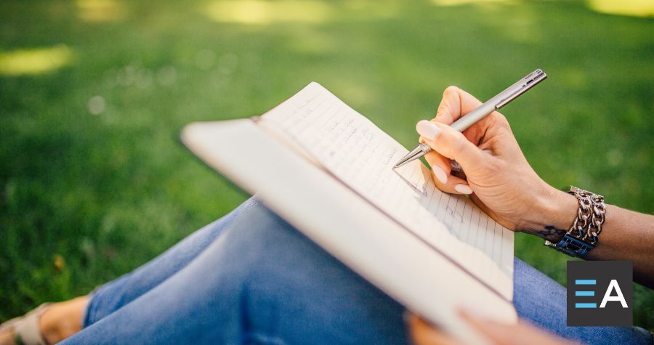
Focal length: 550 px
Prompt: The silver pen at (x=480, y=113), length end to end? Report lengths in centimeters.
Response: About 13.2 cm.

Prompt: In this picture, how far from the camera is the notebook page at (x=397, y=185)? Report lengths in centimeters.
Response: About 35.6 cm.

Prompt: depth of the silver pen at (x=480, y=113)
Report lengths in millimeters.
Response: About 403 mm.

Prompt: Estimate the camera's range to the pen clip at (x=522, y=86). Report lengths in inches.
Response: About 15.9 in.

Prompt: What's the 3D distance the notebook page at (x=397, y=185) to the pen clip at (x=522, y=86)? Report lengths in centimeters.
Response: About 13.1 cm.

